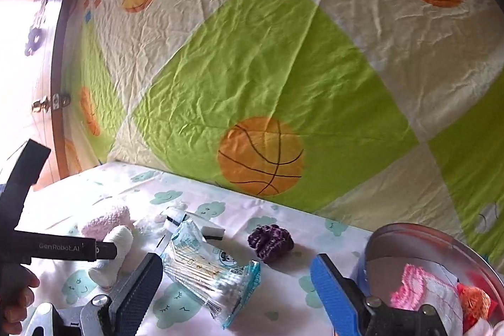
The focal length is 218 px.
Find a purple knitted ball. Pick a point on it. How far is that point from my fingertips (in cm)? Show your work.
Where the fingertips would meet: pixel (237, 256), depth ~ 12.9 cm
Purple knitted ball: pixel (271, 241), depth ~ 25.3 cm
Forward = object depth - fingertip depth = 25.3 - 12.9 = 12.4 cm
Right of the fingertips ~ 4.2 cm
Down from the fingertips ~ 1.6 cm
Straight-line distance = sqrt(forward**2 + right**2 + down**2) = sqrt(12.4**2 + 4.2**2 + 1.6**2) = 13.2 cm
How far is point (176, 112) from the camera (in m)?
0.37
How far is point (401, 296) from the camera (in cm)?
13.1
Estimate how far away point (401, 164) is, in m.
0.26
